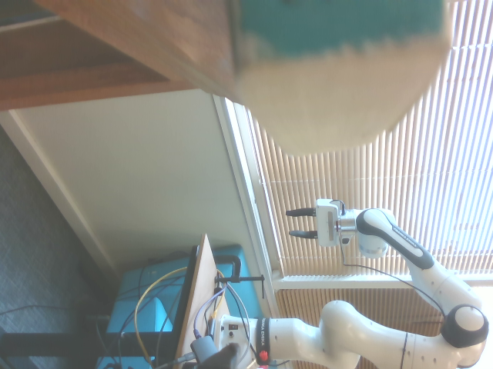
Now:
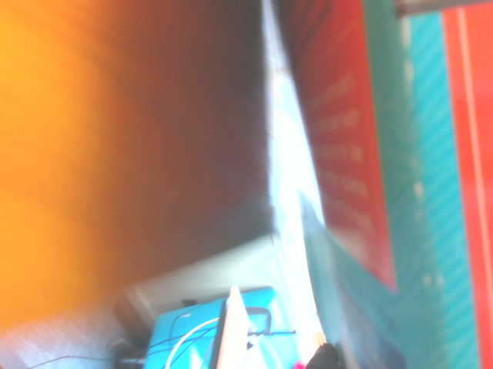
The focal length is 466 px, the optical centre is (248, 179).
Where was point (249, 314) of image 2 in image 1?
[217, 263]
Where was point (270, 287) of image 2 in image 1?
[239, 245]
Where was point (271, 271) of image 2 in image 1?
[236, 230]
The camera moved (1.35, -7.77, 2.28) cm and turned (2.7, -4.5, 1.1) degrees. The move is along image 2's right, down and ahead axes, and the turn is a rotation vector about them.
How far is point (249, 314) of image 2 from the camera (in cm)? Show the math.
In image 1: (217, 263)
Lens distortion: small
Corrected for the turn = (217, 263) rotated by (-2.7, 4.5, -1.1) degrees = (255, 286)
Disparity in y = 286 - 314 = -28 px
Pixels from centre = 286 - 179 = 107 px
Depth = (focal length · move down - pixels from centre · move ahead) / disparity = (466 · (-7.77) - 107 · 2.28) / (-28) = (-3620.82 - 243.96) / (-28) = -3864.78 / (-28) = 138.0 cm
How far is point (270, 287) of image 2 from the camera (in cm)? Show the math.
In image 1: (239, 245)
Lens distortion: small
Corrected for the turn = (239, 245) rotated by (-2.7, 4.5, -1.1) degrees = (277, 268)
Disparity in y = 268 - 287 = -19 px
Pixels from centre = 268 - 179 = 89 px
Depth = (focal length · move down - pixels from centre · move ahead) / disparity = (466 · (-7.77) - 89 · 2.28) / (-19) = (-3620.82 - 202.92) / (-19) = -3823.74 / (-19) = 201.2 cm
